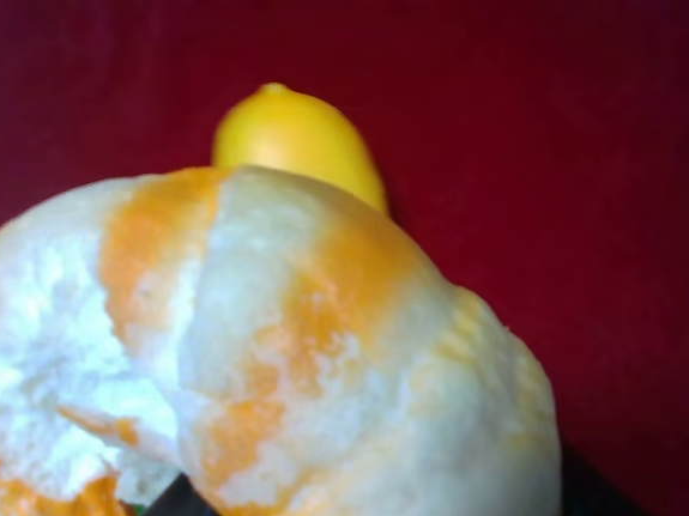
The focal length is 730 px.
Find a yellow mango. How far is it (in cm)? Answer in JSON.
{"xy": [296, 137], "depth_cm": 23.4}
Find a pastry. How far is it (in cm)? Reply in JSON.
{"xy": [283, 383], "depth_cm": 8.0}
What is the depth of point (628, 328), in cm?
30.0
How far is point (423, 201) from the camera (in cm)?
28.5
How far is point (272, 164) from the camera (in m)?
0.232
